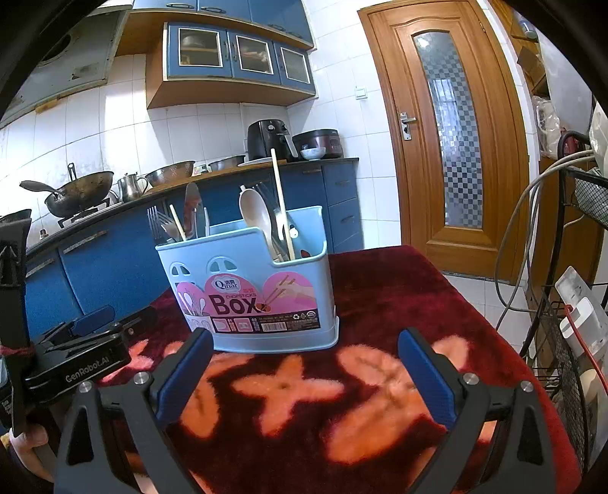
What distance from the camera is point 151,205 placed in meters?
0.585

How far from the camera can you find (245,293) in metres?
0.223

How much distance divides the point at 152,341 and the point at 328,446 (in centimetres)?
29.6

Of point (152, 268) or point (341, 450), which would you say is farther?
point (152, 268)

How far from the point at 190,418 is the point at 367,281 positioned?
0.314 meters

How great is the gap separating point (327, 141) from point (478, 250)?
3.830 feet

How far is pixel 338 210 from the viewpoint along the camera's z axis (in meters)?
1.376

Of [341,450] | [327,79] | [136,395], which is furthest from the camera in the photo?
[327,79]

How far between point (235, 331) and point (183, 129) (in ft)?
4.243

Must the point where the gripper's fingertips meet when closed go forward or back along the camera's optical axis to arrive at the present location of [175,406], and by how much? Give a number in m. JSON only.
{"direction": "back", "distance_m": 0.064}

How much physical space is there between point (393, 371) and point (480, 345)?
0.338 feet

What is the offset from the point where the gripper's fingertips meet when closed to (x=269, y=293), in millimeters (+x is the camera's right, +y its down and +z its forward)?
(-35, -9, 93)

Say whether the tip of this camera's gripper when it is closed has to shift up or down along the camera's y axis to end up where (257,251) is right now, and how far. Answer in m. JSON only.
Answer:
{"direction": "up", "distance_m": 0.048}

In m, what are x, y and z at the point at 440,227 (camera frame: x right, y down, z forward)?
(0.864, -0.237, 1.293)

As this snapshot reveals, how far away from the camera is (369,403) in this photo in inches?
6.32

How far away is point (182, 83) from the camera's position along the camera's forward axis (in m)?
0.730

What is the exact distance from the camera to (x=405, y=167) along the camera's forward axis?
127.8 centimetres

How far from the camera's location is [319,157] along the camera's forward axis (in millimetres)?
1222

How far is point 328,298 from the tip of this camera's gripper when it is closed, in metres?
0.106

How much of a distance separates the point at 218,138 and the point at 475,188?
158.2 cm

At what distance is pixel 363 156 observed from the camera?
1423mm

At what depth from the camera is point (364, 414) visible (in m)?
0.150

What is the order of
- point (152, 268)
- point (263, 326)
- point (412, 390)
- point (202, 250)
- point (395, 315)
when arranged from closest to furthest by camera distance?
point (412, 390) < point (202, 250) < point (263, 326) < point (395, 315) < point (152, 268)

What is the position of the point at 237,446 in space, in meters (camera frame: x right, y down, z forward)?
(-0.051, 0.140, 0.133)

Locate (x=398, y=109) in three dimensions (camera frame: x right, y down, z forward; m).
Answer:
(0.578, -0.958, 1.124)

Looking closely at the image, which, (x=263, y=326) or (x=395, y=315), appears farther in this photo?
(x=395, y=315)

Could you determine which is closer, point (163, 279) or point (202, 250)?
point (202, 250)
